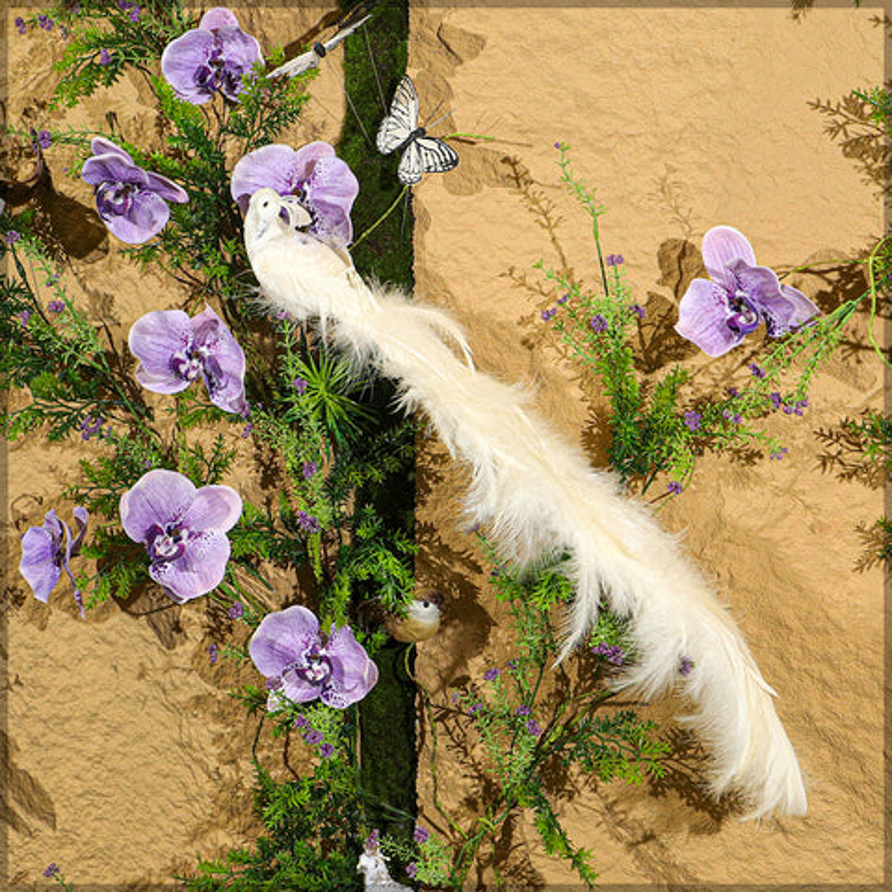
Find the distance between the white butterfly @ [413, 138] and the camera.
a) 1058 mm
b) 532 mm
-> a)
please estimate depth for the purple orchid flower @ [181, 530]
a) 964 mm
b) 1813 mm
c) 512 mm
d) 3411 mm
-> a)
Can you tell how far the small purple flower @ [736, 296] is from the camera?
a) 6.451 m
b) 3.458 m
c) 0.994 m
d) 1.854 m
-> c)
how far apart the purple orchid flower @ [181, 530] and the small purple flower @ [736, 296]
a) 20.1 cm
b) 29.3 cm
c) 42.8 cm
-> c)
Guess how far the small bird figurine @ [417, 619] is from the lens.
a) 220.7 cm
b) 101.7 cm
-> b)
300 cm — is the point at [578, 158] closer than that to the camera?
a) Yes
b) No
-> a)
